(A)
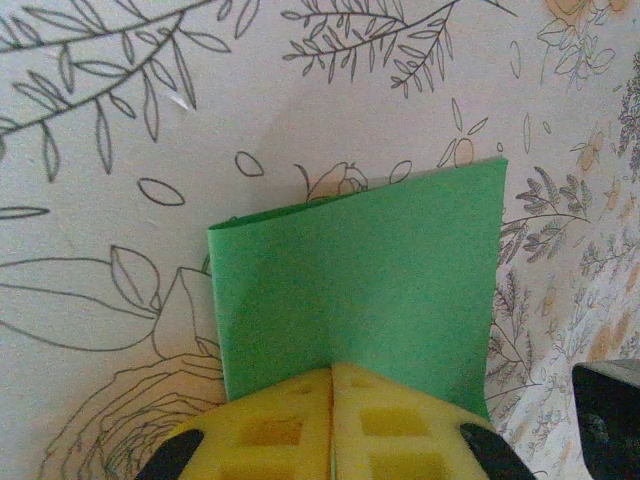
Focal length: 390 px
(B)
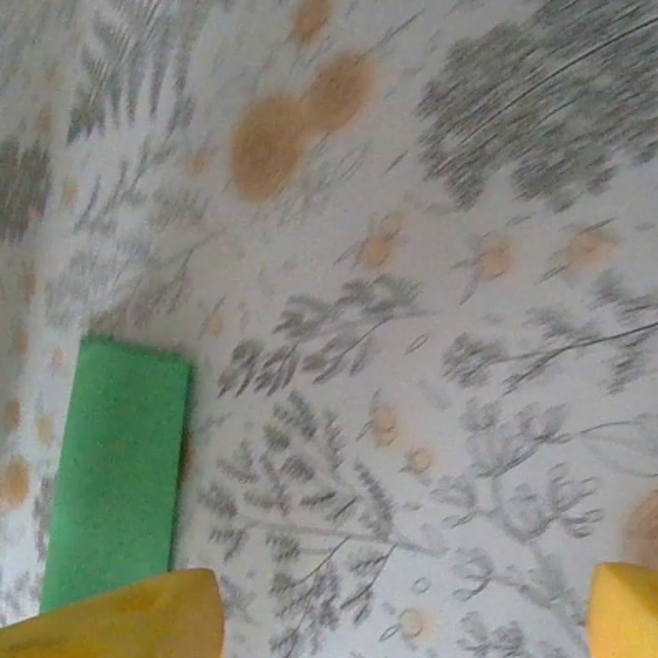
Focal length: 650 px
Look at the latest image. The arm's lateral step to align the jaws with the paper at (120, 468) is 12.9 cm to the left.
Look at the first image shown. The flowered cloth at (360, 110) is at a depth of 8.1 cm.
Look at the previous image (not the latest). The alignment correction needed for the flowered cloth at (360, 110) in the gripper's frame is 0.6 cm to the right and 6.1 cm up.
